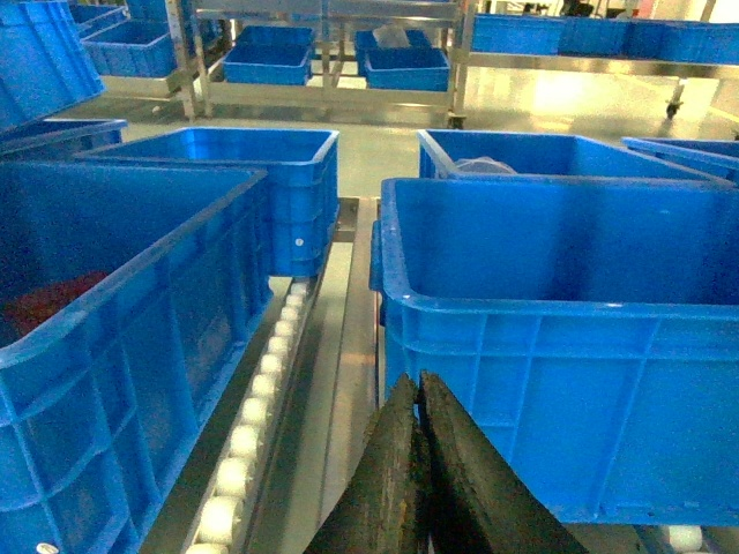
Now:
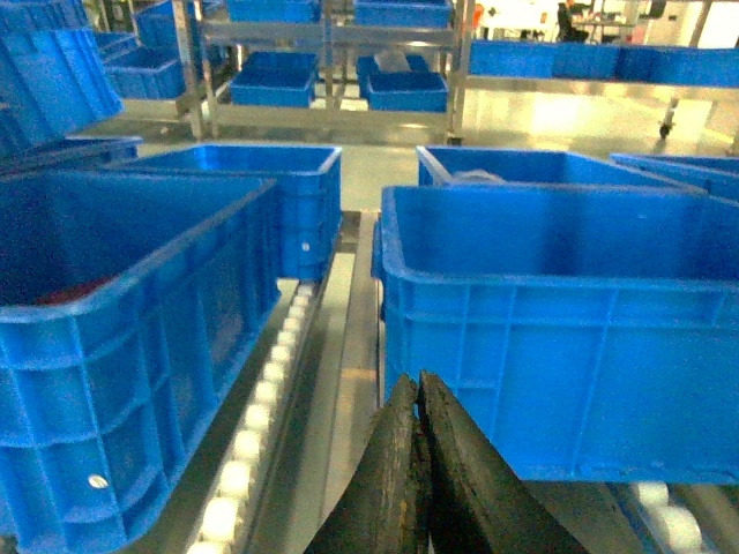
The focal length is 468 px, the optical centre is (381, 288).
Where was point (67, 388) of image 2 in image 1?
[3, 450]
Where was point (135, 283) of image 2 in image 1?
[85, 317]
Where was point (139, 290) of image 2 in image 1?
[92, 322]
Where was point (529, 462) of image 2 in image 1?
[547, 502]
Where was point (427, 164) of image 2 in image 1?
[429, 150]
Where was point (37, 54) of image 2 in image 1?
[4, 30]
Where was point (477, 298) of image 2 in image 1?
[494, 327]
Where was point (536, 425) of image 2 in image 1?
[556, 464]
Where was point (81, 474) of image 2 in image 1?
[26, 544]
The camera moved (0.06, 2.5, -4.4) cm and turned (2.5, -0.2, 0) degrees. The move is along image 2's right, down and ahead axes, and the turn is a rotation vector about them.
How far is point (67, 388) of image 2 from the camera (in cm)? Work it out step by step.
Match in image 1: (3, 450)
Lens distortion: small
With the camera's turn undone = (3, 450) rotated by (-2.5, 0.2, 0) degrees = (0, 473)
Disparity in y = 473 - 388 = 85 px
Pixels from centre = 473 - 288 = 185 px
Depth = (focal length × move down - pixels from centre × move ahead) / disparity = (468 × 2.5 - 185 × (-4.4)) / 85 = (1170 - (-814)) / 85 = 1984 / 85 = 23.3 cm
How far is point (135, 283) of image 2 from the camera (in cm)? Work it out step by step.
Match in image 1: (85, 317)
Lens distortion: small
With the camera's turn undone = (85, 317) rotated by (-2.5, 0.2, 0) degrees = (86, 337)
Disparity in y = 337 - 283 = 54 px
Pixels from centre = 337 - 288 = 49 px
Depth = (focal length × move down - pixels from centre × move ahead) / disparity = (468 × 2.5 - 49 × (-4.4)) / 54 = (1170 - (-215.6)) / 54 = 1385.6 / 54 = 25.7 cm
